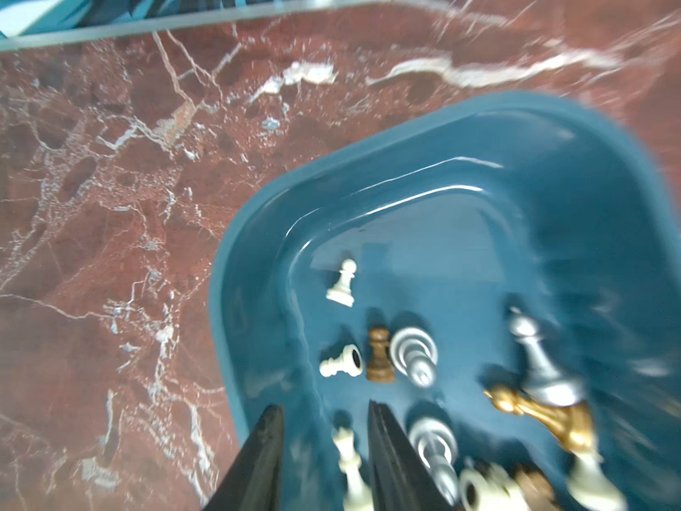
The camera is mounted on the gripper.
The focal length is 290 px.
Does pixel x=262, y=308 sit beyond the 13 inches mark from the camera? nope
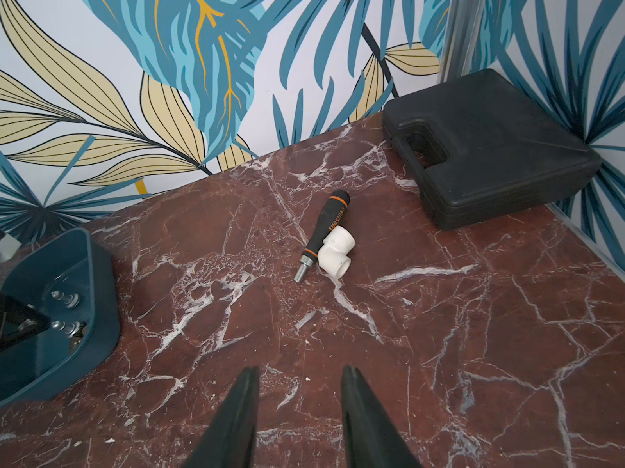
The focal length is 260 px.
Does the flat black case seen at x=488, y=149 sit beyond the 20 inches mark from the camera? nope
